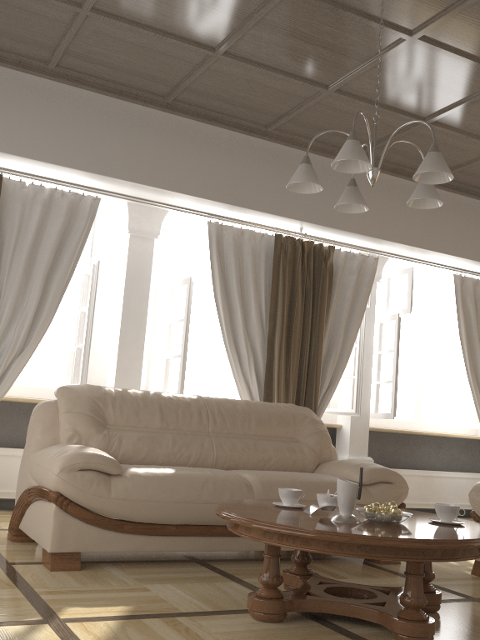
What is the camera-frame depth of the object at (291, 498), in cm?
326.3
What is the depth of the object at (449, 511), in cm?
309.6
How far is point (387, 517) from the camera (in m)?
2.960
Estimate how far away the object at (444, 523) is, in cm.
309.6
